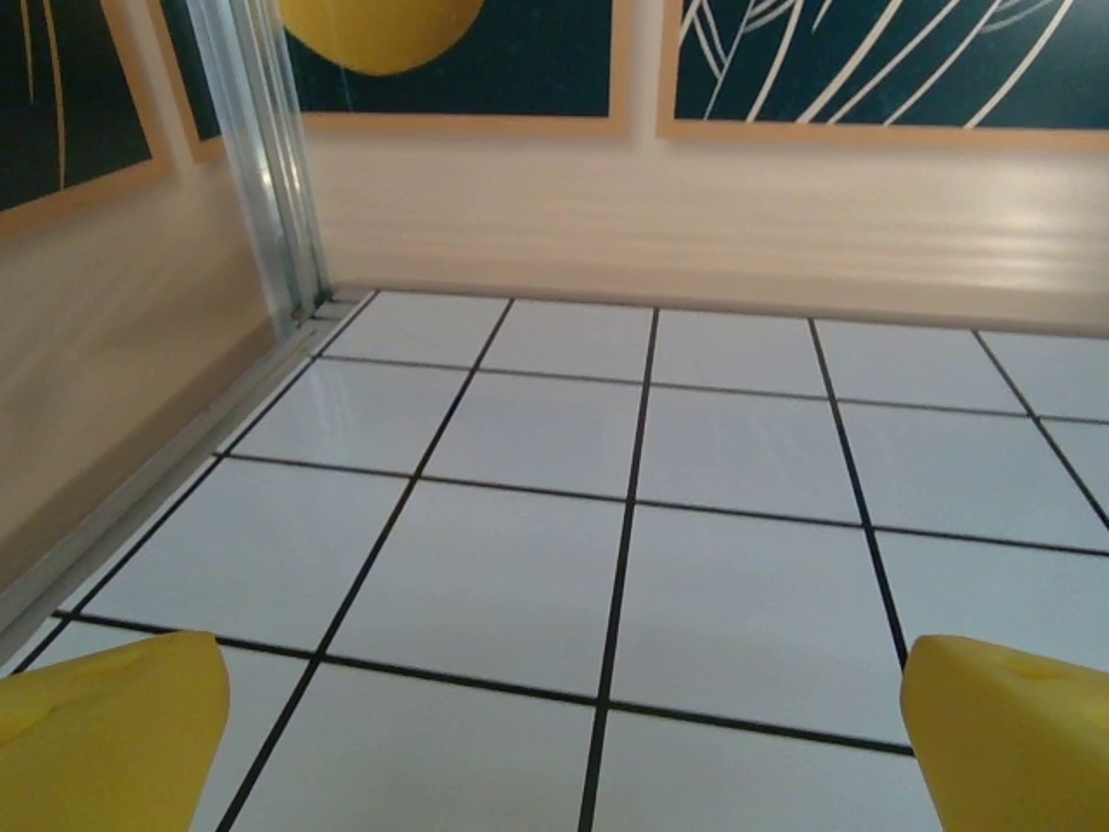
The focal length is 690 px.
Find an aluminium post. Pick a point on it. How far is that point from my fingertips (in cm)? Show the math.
Where the fingertips would meet: pixel (561, 669), depth ≈ 9.4 cm
Aluminium post: pixel (260, 156), depth ≈ 47.0 cm
Forward = object depth - fingertip depth = 47.0 - 9.4 = 37.6 cm
Right of the fingertips ≈ -20.2 cm
Down from the fingertips ≈ -21.6 cm
Straight-line distance = √(forward² + right² + down²) = √(37.6² + (-20.2)² + (-21.6)²) = 47.8 cm
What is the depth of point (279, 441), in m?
0.346
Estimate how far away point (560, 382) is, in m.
0.389
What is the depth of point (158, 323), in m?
0.410
